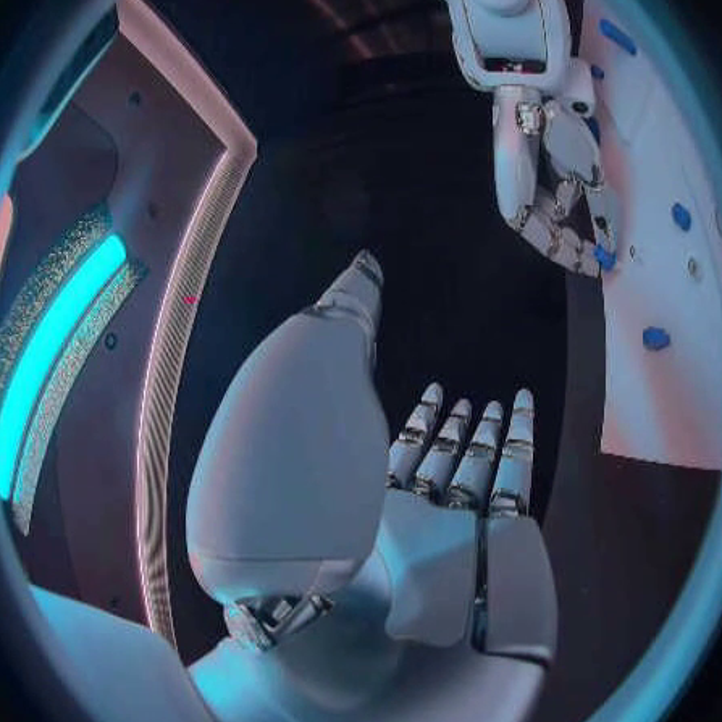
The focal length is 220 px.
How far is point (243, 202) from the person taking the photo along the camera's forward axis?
1393 mm

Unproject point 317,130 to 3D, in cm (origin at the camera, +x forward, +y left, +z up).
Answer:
(125.7, 32.1, 135.5)

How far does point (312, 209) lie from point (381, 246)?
0.479 meters

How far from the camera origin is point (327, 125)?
1228 mm

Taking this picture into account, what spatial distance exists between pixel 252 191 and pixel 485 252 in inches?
64.19

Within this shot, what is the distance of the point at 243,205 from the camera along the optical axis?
137.5 centimetres

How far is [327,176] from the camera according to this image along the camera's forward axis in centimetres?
107.6

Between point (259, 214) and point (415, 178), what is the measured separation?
1.007 metres

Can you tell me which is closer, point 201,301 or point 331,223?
point 331,223

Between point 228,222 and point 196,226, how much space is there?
0.256 metres

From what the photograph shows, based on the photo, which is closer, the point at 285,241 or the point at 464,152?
the point at 464,152

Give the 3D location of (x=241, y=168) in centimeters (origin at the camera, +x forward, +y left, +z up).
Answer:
(153.3, 108.6, 139.5)

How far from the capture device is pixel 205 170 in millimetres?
1290

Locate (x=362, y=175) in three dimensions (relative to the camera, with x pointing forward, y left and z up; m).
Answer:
(0.980, -0.008, 0.763)

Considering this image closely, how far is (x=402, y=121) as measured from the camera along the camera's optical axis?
0.978m

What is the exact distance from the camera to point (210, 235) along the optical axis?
52.25 inches

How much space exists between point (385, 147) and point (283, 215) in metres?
0.650

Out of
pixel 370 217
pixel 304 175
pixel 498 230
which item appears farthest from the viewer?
pixel 304 175

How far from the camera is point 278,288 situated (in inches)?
39.32

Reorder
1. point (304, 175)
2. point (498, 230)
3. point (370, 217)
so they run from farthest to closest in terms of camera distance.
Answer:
point (304, 175) → point (370, 217) → point (498, 230)

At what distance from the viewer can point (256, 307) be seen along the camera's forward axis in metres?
1.030

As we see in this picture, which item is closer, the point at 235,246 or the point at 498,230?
the point at 498,230

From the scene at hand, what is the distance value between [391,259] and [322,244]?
352mm
